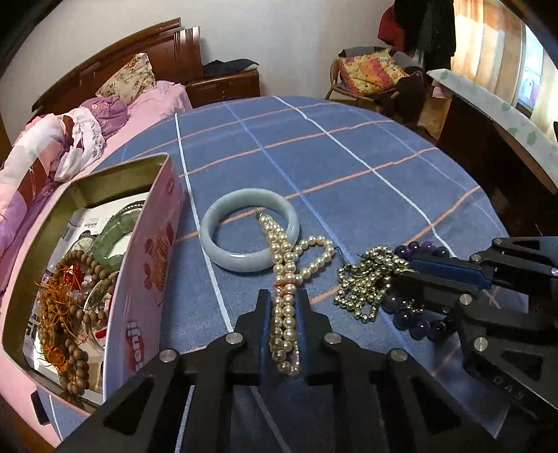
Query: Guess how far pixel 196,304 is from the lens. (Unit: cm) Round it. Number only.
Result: 13
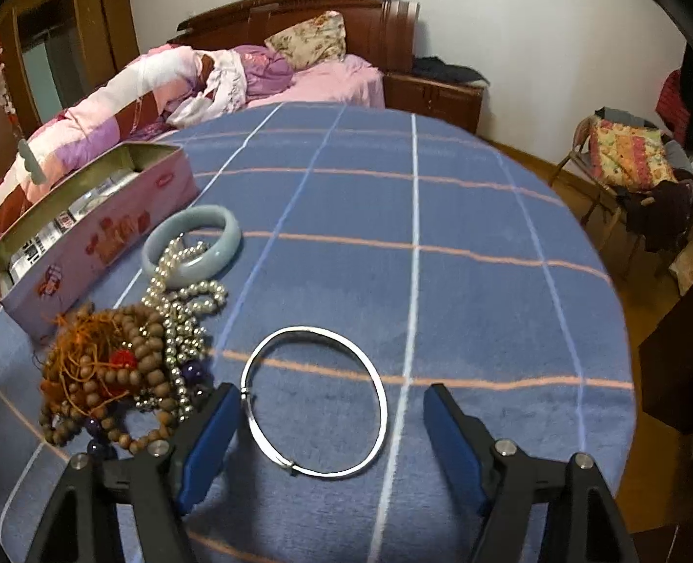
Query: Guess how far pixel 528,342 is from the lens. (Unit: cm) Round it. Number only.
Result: 13
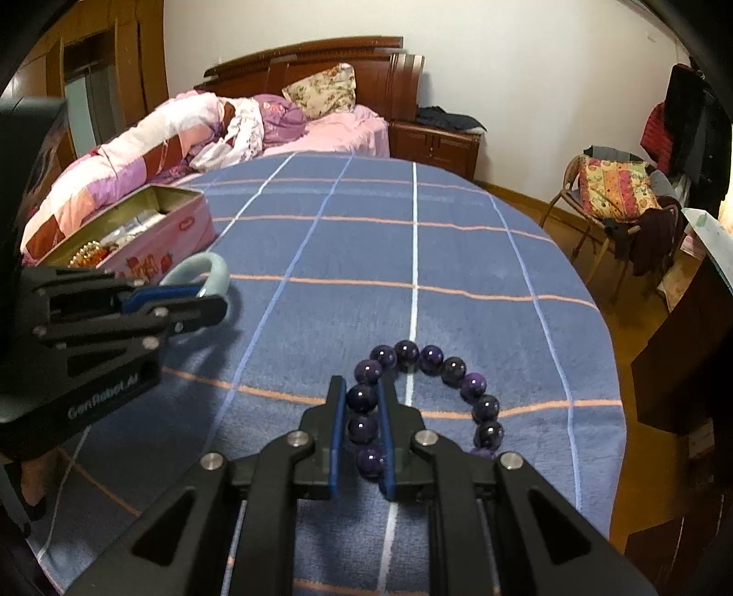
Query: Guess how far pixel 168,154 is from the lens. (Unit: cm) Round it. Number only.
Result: 71
